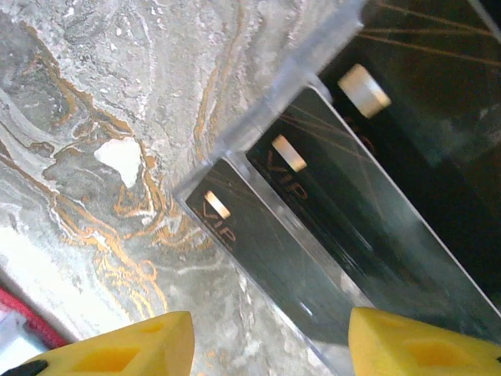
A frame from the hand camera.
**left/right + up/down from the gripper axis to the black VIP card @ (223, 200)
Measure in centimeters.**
1.7 centimeters left, 2.3 centimeters up.

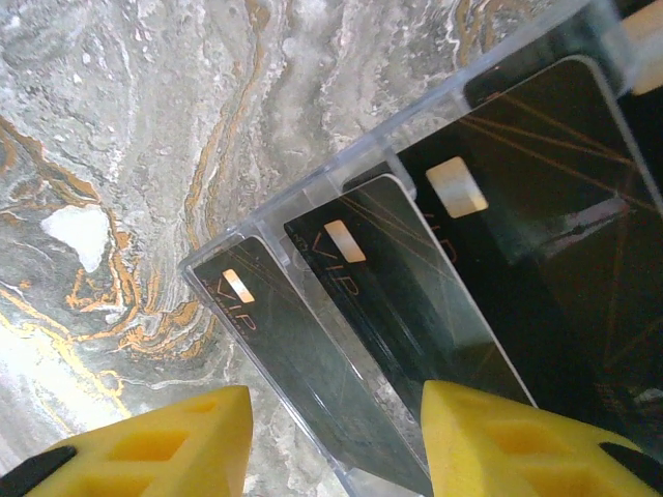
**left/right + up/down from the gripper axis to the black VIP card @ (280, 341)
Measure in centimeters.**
1.6 centimeters left, 0.1 centimeters up.

